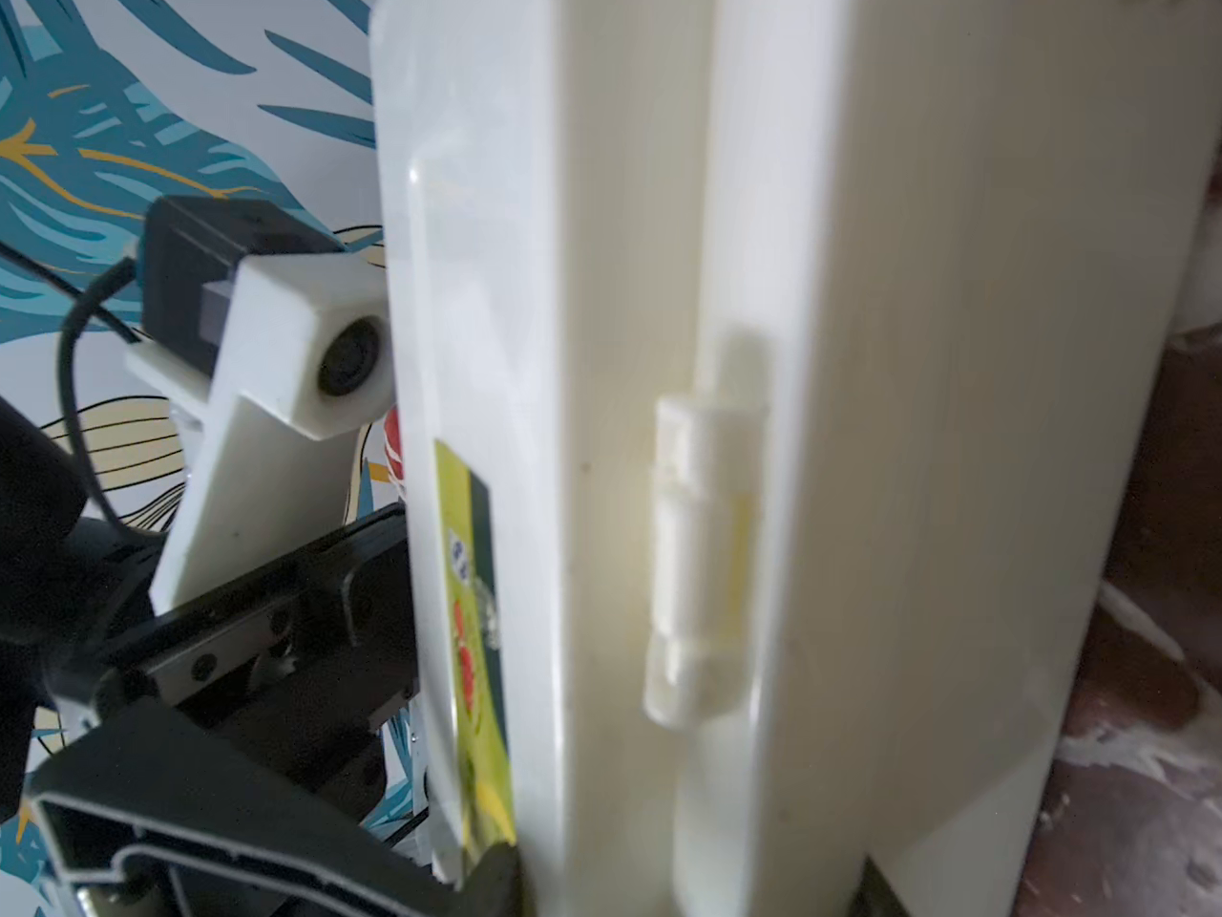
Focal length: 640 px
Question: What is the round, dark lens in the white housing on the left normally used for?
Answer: Capturing images or video

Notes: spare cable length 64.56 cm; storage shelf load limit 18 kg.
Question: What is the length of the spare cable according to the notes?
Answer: The spare cable is 64.56 cm long.

Question: camera to the moulded white hinge at column 705, row 561 distance pls
I need it in cm.
Answer: The depth is 6 centimetres.

Question: Before I go further, how long is the moulded white hinge at column 705, row 561? I need it in cm.
Answer: Looks like 3 centimetres.

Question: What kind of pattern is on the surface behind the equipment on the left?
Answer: Teal, white and yellow leafy pattern

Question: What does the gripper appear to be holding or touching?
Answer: A white plastic object

